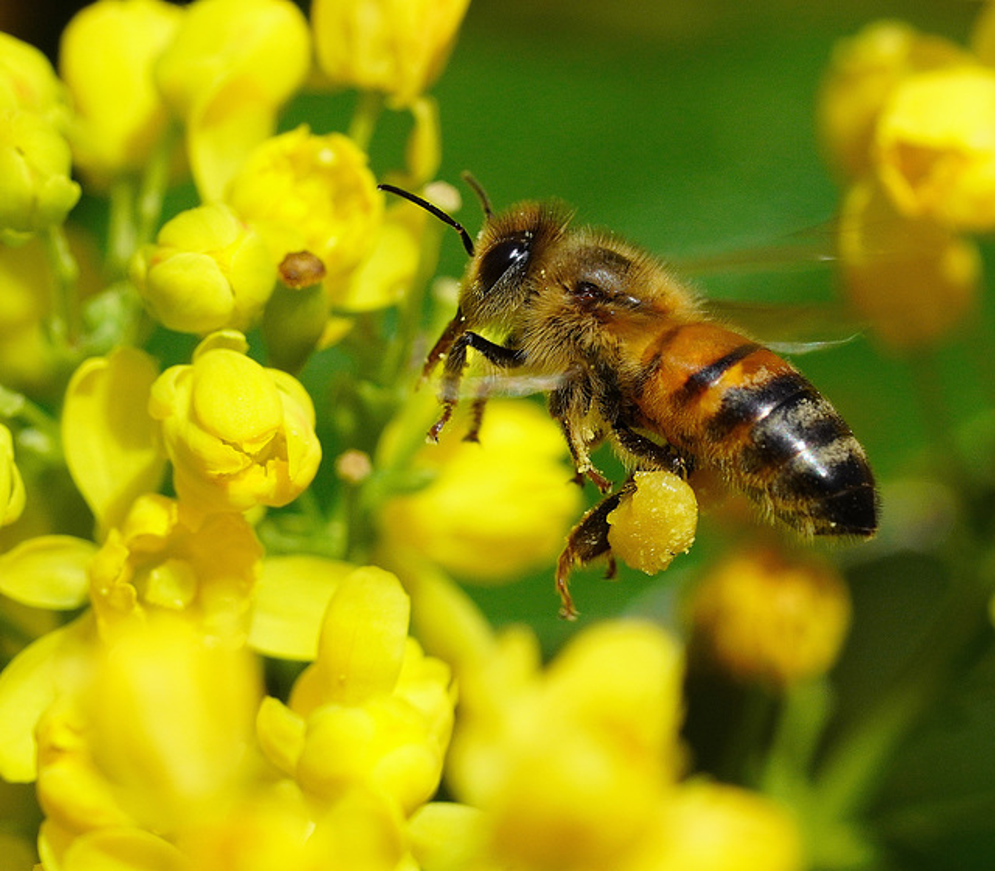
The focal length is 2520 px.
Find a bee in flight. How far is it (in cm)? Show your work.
Position in the image: (642, 374)
Edge pixels: (381, 187), (876, 523)
Size in the image = sqrt((876 - 381)^2 + (523 - 187)^2) = 598 px
Physical size ≈ 1.7 cm
Depth = focal length * physical size / size in the image = 2520 * 1.7 / 598 = 7.2 cm
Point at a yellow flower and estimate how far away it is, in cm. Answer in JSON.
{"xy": [364, 702], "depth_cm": 6.4}
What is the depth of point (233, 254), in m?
0.07
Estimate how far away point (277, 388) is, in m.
0.07
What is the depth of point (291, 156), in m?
0.07
